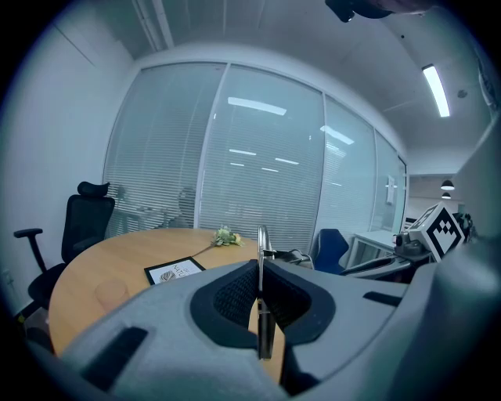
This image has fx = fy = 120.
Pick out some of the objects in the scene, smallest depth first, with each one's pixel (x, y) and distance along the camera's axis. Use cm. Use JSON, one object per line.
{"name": "black framed sign", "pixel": [186, 266], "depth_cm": 39.2}
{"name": "blue chair", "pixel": [332, 245], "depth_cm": 101.4}

